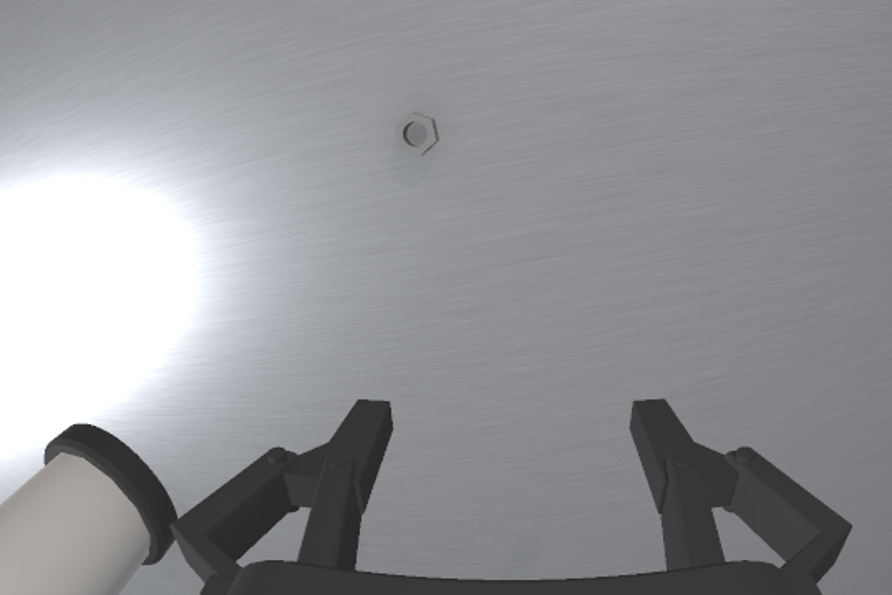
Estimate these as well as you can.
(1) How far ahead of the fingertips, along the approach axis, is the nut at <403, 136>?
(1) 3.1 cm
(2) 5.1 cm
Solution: 2
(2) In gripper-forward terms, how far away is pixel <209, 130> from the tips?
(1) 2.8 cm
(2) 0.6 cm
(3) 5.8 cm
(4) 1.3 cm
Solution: 3
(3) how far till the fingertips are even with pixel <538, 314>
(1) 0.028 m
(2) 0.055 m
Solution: 2
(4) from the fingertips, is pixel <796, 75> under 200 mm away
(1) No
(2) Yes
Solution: 2
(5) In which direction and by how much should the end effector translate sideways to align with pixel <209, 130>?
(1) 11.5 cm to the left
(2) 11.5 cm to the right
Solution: 1
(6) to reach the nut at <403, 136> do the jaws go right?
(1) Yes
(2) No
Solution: 2
